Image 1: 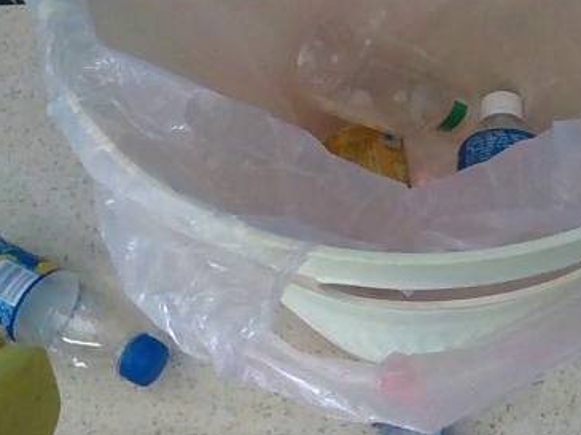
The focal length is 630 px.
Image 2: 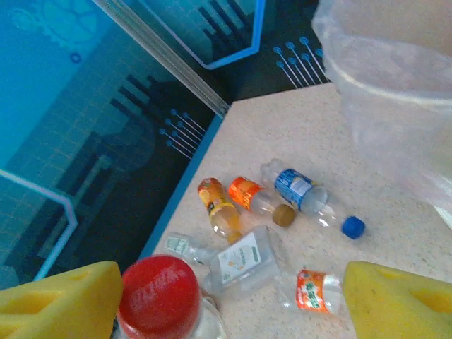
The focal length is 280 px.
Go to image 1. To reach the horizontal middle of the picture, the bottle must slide right.
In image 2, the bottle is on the right.
